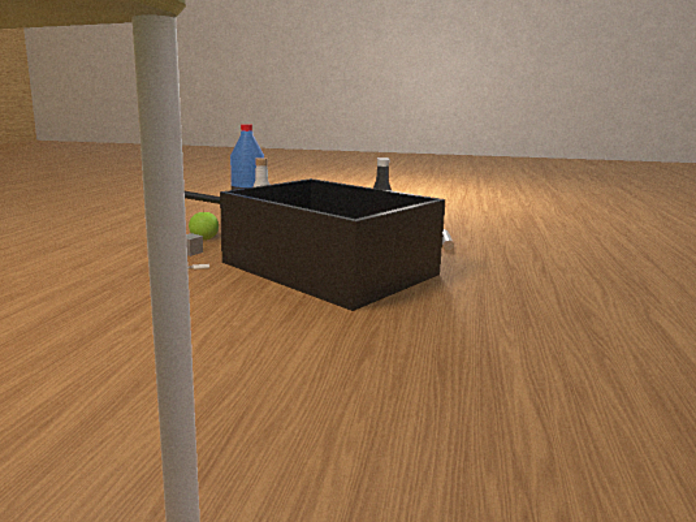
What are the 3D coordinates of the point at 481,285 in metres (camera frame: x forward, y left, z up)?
(1.143, -0.277, -0.050)

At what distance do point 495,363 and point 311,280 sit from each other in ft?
1.236

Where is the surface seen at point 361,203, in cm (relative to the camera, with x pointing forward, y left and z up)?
(128.7, -3.1, 14.0)

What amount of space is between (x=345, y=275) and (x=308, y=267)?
0.093m

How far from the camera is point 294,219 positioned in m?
1.029

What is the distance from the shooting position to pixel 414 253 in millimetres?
1099

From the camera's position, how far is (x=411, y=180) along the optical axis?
252.0 centimetres

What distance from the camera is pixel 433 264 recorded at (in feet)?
3.839

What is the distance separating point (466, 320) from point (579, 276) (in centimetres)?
40.4

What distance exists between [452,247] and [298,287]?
0.499 metres

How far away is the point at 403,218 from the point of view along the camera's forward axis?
1.041 metres

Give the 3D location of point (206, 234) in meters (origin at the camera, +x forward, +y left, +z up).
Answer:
(1.374, 0.379, 0.070)

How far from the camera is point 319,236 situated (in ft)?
3.262

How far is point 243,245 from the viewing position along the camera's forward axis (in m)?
1.152

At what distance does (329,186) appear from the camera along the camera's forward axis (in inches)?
52.79

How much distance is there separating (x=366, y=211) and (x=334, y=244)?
0.329 metres

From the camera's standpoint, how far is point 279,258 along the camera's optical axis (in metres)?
1.083
